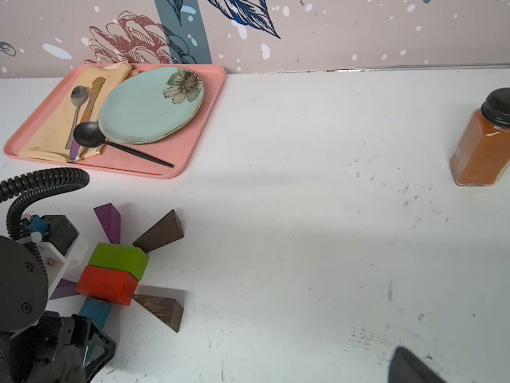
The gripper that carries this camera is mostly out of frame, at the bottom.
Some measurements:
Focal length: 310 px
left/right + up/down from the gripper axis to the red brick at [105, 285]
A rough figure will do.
Left 15 centimetres and down 16 centimetres.

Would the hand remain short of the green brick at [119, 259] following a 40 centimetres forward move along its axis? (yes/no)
No.

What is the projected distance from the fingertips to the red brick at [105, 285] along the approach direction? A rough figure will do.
21 centimetres.

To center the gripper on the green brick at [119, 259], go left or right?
Left.

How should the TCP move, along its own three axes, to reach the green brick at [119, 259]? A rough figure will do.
Left 14 centimetres, down 15 centimetres and forward 23 centimetres.

